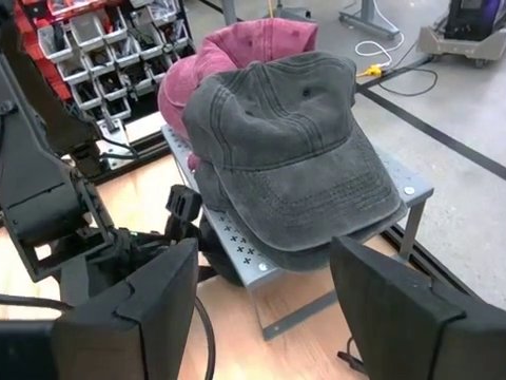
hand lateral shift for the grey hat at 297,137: Right 47 millimeters.
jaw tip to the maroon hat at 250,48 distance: 389 millimeters.
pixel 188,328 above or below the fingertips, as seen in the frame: Below.
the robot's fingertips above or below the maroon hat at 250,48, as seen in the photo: Below.
